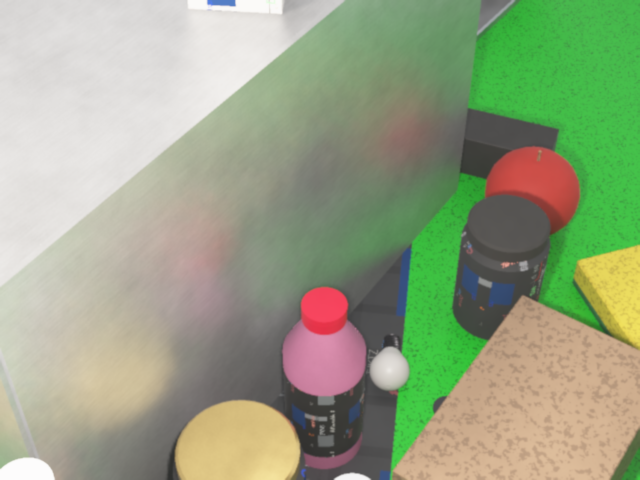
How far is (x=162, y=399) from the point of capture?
25.70 inches

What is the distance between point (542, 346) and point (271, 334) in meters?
0.20

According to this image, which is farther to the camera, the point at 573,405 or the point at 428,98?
the point at 428,98

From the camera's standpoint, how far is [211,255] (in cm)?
63.0

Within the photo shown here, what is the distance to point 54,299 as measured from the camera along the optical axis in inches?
20.25

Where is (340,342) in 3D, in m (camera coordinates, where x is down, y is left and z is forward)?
(0.067, -0.013, 0.686)

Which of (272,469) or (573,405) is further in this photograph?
(573,405)

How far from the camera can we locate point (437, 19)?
772 mm

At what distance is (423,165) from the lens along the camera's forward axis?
87.4cm

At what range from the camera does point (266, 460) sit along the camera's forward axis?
0.64 meters

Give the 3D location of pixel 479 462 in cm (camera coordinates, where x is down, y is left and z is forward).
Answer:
(14.6, -10.5, 68.3)

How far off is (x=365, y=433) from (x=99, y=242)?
0.33m

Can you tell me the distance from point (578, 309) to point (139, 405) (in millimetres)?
409

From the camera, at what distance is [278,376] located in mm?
796

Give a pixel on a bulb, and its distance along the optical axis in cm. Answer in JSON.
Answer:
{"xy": [389, 365], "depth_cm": 79.7}

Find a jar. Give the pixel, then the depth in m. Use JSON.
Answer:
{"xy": [499, 261], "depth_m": 0.782}

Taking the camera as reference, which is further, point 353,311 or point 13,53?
point 353,311

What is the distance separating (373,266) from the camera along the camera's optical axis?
0.87 m

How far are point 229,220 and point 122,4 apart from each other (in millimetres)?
148
